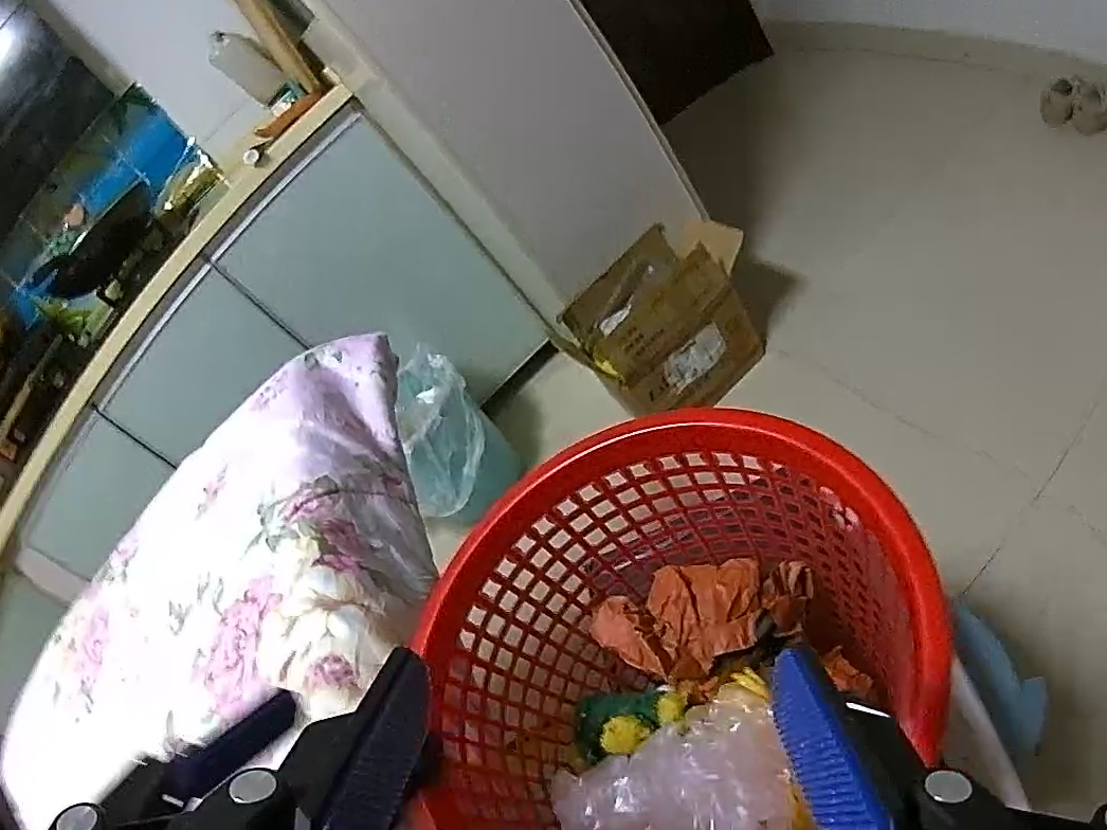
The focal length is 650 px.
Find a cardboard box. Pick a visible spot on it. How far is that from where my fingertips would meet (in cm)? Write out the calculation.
Where the fingertips would meet: at (606, 678), depth ~ 12.9 cm
Cardboard box: at (663, 326), depth ~ 101.3 cm
Ahead = object depth - fingertip depth = 101.3 - 12.9 = 88.4 cm
Right of the fingertips ~ 9.8 cm
Down from the fingertips ~ -31.1 cm
Distance = sqrt(ahead**2 + right**2 + down**2) = sqrt(88.4**2 + 9.8**2 + (-31.1)**2) = 94.2 cm
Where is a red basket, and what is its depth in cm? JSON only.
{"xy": [692, 484], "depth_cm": 27.6}
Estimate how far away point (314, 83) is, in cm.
90.3
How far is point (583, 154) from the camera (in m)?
0.943
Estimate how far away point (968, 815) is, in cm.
6.4
